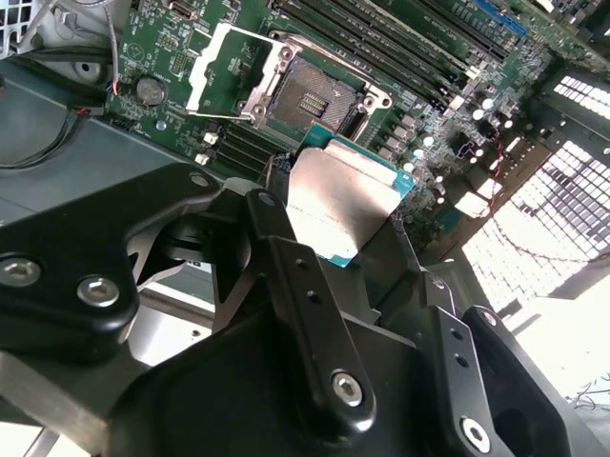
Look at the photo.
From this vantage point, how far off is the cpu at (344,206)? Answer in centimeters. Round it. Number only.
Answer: 15
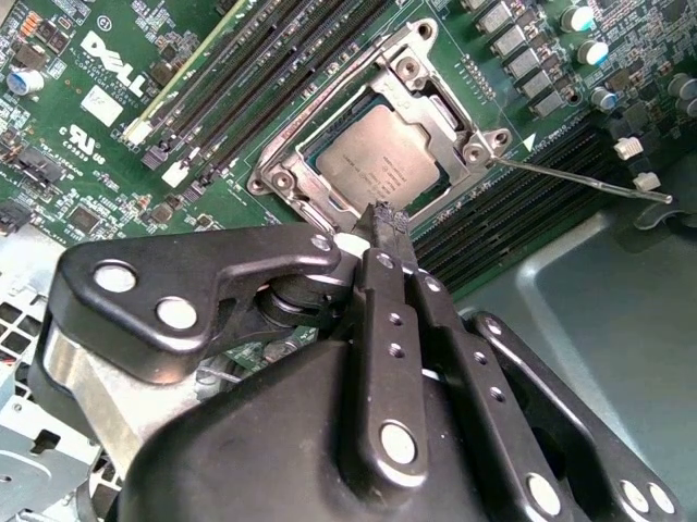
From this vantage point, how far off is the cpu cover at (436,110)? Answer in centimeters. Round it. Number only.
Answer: 17
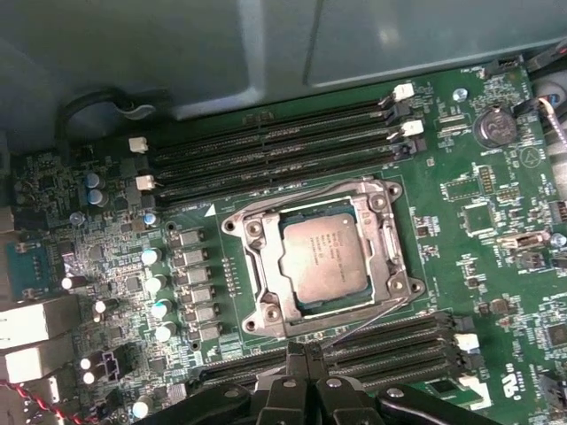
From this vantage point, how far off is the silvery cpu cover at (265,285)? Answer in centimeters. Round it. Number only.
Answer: 19
